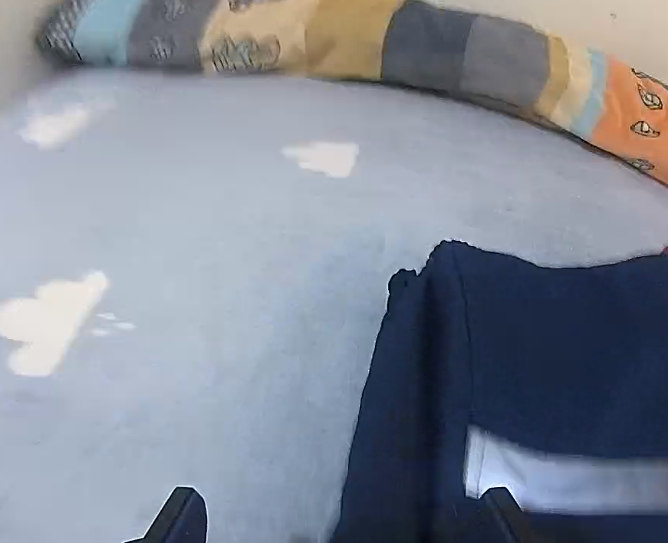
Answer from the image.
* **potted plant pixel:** Not in frame
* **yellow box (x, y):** Not found
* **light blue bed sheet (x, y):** [117, 395]
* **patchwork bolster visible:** Yes
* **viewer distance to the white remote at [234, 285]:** Not found
